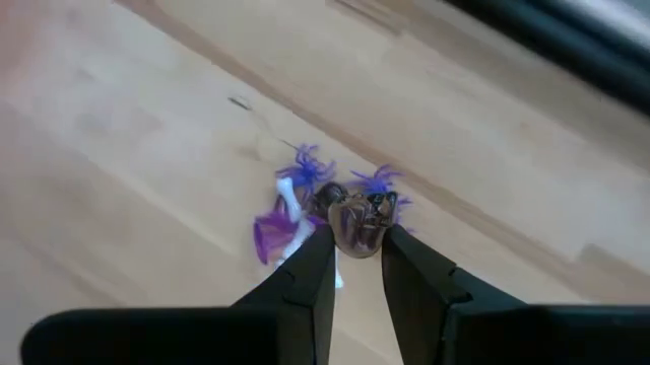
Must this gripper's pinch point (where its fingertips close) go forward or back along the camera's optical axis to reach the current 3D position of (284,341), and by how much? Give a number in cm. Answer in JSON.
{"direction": "back", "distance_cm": 7.1}

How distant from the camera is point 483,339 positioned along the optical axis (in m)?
0.047

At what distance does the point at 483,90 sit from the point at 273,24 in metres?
0.122

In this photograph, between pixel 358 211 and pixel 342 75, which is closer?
pixel 358 211

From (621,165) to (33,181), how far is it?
33.6 centimetres

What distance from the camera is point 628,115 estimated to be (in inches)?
6.75

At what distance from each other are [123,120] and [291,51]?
108mm

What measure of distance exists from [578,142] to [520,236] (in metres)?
0.059

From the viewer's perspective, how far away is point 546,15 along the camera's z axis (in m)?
0.162

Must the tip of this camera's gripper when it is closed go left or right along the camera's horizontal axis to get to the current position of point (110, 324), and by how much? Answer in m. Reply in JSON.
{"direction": "left", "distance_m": 0.034}

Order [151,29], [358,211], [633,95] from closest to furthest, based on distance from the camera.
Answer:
1. [358,211]
2. [633,95]
3. [151,29]

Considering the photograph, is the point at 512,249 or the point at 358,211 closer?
the point at 358,211

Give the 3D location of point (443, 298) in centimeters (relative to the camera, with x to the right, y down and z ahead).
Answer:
(2.1, 2.2, 6.1)

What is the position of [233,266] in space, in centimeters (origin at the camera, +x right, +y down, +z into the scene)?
(-5.6, 4.8, 18.9)

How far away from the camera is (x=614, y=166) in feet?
0.565

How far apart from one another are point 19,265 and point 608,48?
349 millimetres

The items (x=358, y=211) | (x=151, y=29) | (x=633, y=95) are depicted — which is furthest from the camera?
(x=151, y=29)

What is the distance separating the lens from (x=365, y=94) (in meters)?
0.183

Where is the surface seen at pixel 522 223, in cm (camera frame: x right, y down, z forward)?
(10.3, 2.2, 17.6)

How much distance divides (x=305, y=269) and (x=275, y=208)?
0.117 metres

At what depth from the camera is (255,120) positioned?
7.39 inches

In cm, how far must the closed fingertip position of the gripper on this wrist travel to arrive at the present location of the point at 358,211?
0.9

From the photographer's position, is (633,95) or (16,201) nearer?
(633,95)

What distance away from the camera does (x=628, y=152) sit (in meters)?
0.172

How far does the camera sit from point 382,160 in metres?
0.182

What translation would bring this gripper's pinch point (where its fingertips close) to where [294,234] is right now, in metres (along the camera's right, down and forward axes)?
(-0.031, 0.011, 0.073)

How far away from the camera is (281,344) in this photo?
37 mm
